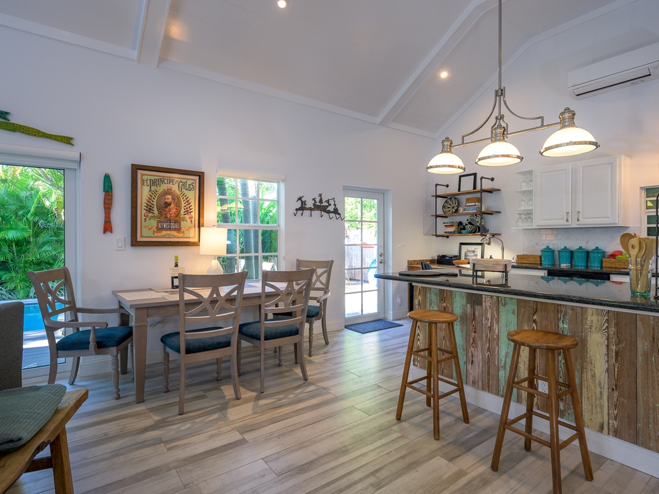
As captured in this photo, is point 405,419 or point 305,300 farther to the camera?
point 305,300

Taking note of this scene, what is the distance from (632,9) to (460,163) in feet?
10.5

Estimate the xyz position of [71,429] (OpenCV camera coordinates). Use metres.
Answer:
(-1.65, 1.17, 2.61)

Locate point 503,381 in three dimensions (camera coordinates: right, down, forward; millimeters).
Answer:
(1220, 934, 2628)

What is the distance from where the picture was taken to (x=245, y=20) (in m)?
3.65

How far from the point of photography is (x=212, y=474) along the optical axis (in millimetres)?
2096

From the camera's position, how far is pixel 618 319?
204 centimetres

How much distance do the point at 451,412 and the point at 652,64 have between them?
4.02 metres

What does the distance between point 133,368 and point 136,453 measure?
0.96 m

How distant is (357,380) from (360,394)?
0.30 metres

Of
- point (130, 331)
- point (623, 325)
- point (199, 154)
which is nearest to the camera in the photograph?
point (623, 325)

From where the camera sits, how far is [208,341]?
119 inches

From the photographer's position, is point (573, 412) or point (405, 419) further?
point (405, 419)

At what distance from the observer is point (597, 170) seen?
13.4ft

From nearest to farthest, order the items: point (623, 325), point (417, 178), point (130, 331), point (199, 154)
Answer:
point (623, 325)
point (130, 331)
point (199, 154)
point (417, 178)

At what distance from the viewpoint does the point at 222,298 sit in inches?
115

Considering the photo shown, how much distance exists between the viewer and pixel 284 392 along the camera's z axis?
10.3ft

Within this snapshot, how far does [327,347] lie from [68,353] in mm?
2385

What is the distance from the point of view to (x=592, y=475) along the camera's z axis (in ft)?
6.40

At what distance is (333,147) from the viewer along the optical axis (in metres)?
5.06

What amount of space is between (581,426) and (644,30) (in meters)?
4.35

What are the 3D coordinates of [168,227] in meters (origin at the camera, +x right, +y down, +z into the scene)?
(-1.60, -0.21, 3.94)

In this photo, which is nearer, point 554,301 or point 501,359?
point 554,301
